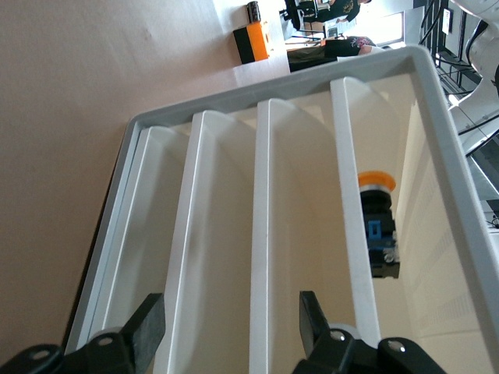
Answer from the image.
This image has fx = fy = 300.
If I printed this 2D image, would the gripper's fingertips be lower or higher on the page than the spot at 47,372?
higher
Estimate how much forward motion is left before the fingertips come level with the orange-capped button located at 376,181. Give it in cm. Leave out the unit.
8.1
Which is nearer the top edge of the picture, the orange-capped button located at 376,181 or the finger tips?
the orange-capped button located at 376,181
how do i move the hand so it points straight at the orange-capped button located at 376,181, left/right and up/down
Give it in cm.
right by 11.0, then up by 6.3
